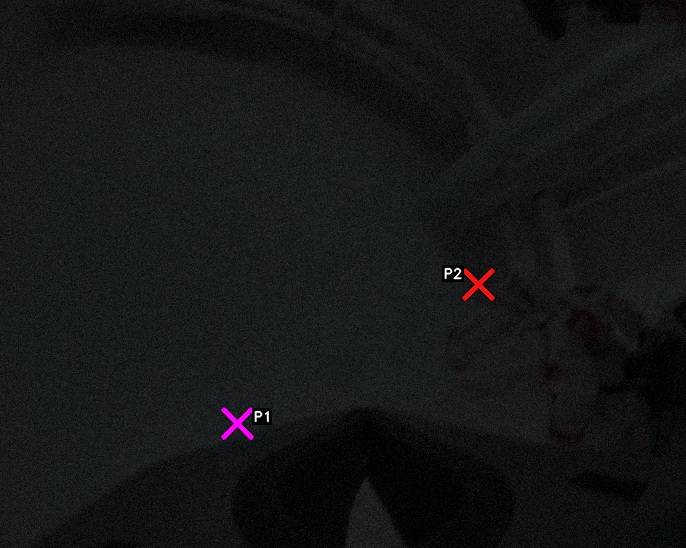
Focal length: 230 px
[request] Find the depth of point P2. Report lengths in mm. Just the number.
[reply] 1238
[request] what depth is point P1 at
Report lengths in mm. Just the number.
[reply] 554
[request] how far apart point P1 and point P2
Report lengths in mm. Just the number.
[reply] 1360
